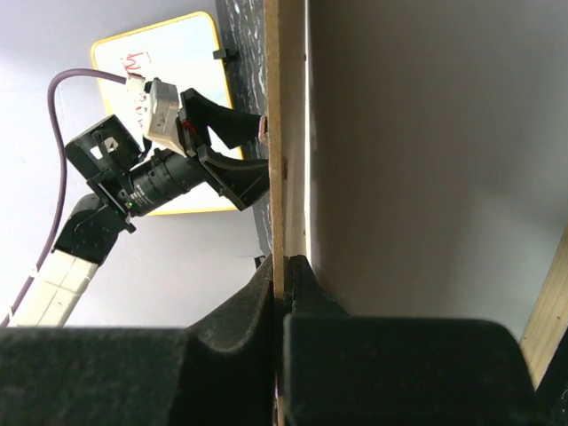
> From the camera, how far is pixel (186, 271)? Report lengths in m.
Its depth is about 0.902 metres.
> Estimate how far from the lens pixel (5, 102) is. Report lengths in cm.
It's about 72.9 centimetres away.
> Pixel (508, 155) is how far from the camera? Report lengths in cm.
Close to 15.3 centimetres.
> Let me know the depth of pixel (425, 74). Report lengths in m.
0.172 metres, roughly.
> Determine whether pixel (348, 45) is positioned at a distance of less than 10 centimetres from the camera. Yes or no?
no
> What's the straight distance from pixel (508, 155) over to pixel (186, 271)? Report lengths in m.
Somewhere around 0.828 metres.
